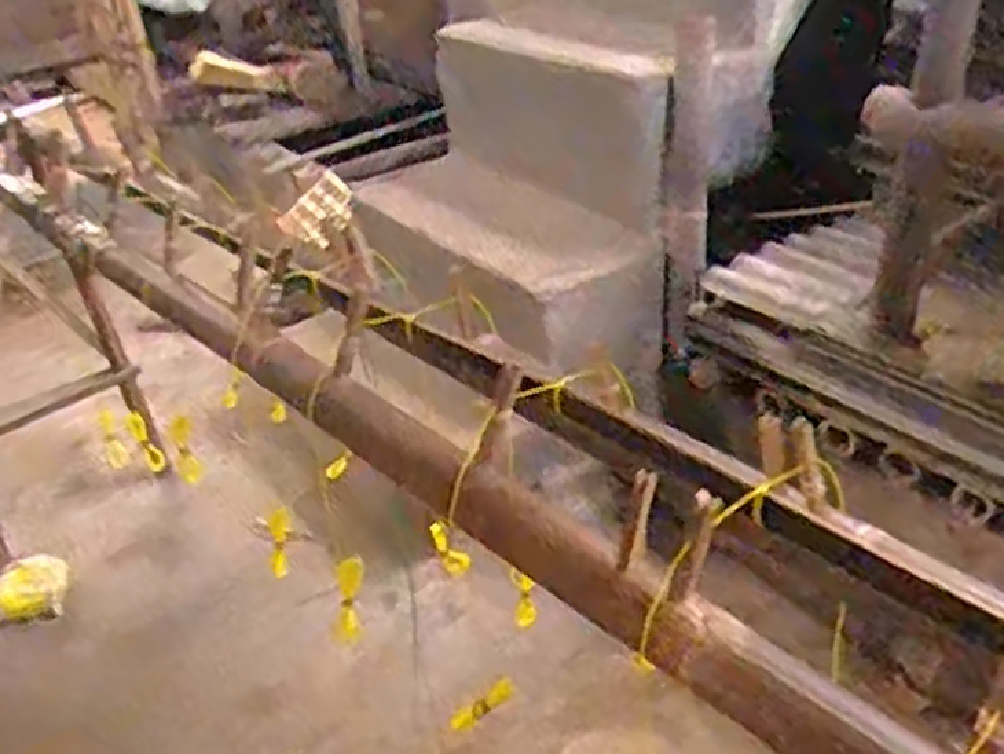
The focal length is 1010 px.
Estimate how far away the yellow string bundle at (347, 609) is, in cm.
98.0
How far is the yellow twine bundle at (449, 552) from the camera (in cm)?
126.9
